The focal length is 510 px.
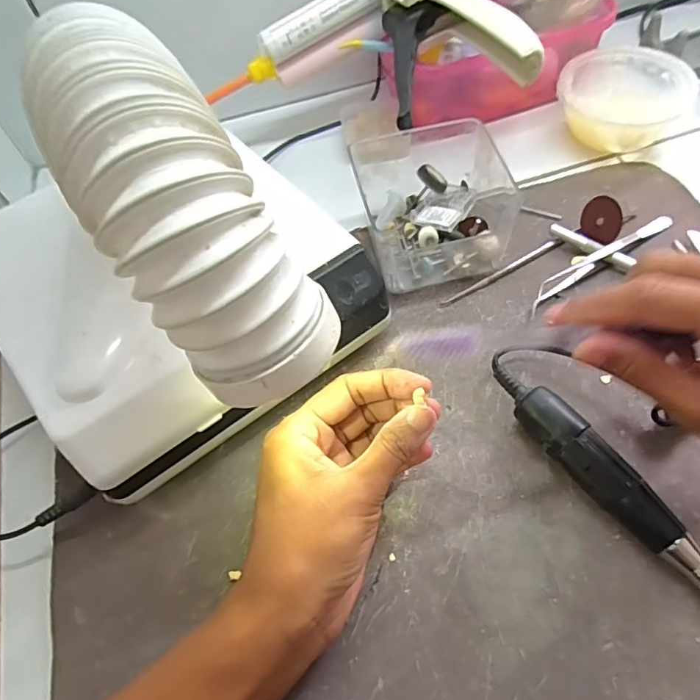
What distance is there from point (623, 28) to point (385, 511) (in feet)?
1.806

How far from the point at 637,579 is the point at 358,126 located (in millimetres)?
411

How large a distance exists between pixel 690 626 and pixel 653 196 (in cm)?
31.3

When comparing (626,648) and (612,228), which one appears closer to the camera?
(626,648)

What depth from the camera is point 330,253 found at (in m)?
0.303

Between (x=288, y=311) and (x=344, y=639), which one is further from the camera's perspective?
(x=344, y=639)

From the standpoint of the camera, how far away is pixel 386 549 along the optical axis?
26.4cm

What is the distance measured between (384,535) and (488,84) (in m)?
0.410

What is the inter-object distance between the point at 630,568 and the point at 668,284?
0.484 feet

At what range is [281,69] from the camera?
1.417ft

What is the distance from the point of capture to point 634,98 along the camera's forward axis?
40.2cm

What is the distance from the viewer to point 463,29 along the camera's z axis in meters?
0.395

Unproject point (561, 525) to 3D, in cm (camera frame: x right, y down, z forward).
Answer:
(11.8, 9.8, 25.9)

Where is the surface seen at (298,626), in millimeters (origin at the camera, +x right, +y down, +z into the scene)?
(-21, 113, 194)

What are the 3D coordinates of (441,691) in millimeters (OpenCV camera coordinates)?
(44, 165, 220)

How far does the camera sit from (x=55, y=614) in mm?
265

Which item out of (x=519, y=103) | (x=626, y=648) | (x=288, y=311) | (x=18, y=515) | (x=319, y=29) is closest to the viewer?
(x=288, y=311)

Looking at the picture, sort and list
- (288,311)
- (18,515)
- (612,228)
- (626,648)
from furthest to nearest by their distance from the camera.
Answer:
(612,228), (18,515), (626,648), (288,311)

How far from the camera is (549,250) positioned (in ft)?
1.232

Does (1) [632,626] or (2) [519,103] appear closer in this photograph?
(1) [632,626]

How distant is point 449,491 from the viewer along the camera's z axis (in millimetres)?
278

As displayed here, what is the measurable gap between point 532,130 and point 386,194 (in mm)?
157

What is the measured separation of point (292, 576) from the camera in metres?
0.196
